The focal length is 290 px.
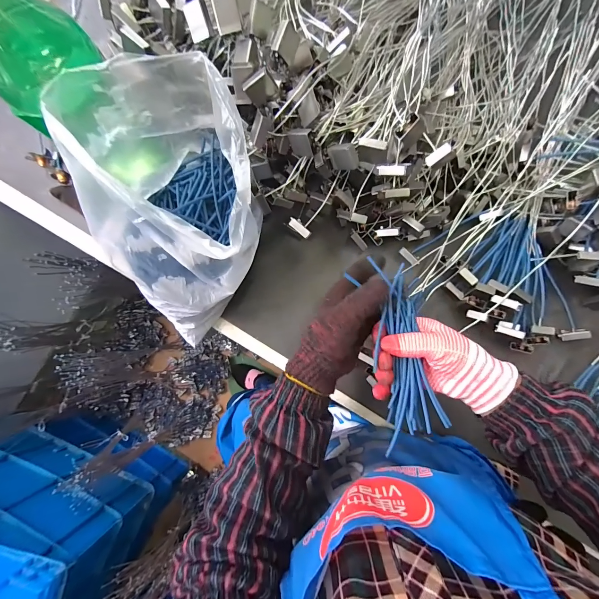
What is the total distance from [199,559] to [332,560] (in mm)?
126

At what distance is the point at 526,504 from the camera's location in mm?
344

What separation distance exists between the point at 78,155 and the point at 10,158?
0.516m

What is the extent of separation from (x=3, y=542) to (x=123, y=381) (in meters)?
0.659

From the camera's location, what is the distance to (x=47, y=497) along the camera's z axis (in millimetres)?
648

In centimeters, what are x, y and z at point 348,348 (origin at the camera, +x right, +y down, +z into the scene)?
(5.1, 5.1, 30.3)

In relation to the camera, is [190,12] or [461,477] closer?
[461,477]

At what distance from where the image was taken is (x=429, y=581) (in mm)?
189

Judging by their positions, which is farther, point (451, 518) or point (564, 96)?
point (564, 96)

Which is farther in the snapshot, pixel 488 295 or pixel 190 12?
pixel 488 295

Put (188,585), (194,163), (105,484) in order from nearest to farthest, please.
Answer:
1. (188,585)
2. (194,163)
3. (105,484)

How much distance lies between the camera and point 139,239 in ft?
0.971

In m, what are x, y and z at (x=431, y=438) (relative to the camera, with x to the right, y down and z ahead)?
(0.197, 0.207, 0.434)

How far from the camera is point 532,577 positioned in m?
0.179

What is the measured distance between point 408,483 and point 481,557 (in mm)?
68

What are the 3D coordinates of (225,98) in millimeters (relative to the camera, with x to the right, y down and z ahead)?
(-74, -199, 289)

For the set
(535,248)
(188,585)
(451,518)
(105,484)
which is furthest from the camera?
(105,484)

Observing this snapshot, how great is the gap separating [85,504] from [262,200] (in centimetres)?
81.3

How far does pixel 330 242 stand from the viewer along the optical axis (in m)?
0.480

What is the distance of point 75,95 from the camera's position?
0.824ft

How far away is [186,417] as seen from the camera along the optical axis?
44.90 inches

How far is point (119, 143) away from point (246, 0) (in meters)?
0.221

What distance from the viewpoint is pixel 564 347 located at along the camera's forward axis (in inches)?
17.47
